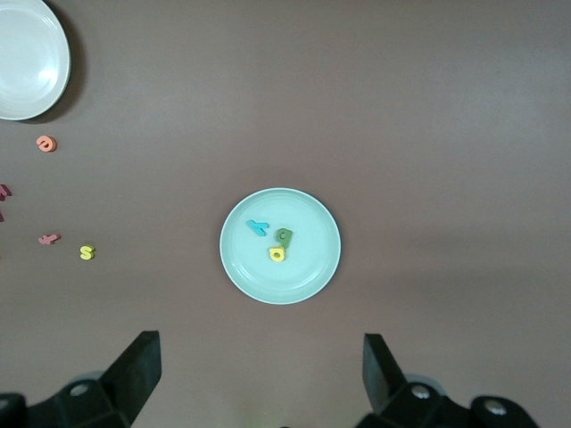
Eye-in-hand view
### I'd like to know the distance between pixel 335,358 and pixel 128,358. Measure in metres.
Approximately 0.560 m

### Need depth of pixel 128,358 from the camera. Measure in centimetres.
Approximately 12.5 cm

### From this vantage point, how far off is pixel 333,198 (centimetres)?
Approximately 57.2 cm

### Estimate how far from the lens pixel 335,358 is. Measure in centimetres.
Approximately 62.5 cm

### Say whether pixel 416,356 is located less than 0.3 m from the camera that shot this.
No

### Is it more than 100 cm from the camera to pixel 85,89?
No

